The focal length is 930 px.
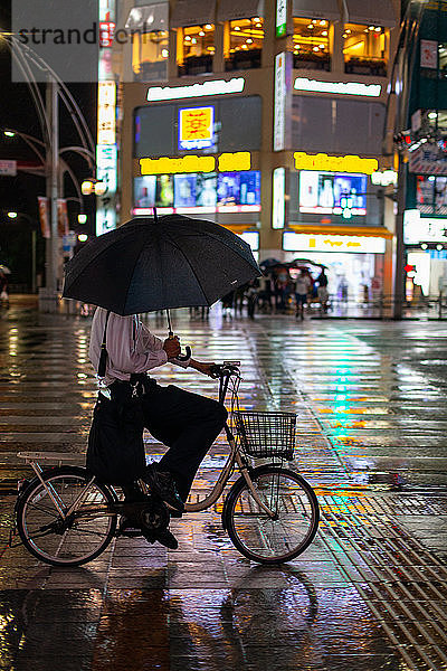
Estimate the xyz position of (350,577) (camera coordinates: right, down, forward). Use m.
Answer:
(0.78, 1.49, 5.70)

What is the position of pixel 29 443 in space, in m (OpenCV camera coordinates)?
(-2.08, 1.16, 9.92)

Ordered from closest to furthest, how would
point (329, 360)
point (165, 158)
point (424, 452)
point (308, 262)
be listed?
point (424, 452) → point (329, 360) → point (308, 262) → point (165, 158)

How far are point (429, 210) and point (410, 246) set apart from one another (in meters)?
2.51

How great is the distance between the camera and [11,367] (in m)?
17.5

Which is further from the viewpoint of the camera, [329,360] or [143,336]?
[329,360]

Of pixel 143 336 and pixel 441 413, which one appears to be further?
pixel 441 413

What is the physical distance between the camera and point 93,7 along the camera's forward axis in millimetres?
52594

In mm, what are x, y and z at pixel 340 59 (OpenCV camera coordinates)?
(6723, -15858, 53281)

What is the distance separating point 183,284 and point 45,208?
112ft

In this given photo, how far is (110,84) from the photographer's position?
5322cm

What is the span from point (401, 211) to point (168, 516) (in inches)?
1292

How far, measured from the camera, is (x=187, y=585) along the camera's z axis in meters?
5.54

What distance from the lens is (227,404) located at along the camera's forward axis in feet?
44.0

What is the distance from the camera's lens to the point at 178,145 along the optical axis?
183 ft

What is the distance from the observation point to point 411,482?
27.7ft

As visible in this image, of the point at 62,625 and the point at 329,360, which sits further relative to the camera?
the point at 329,360

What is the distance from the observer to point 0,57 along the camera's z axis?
5256 centimetres

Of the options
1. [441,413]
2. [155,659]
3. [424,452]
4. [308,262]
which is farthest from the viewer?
[308,262]

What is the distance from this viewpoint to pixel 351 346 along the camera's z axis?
23469mm

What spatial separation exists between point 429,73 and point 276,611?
5424cm

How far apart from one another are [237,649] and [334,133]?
5039 centimetres

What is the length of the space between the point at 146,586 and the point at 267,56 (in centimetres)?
5132
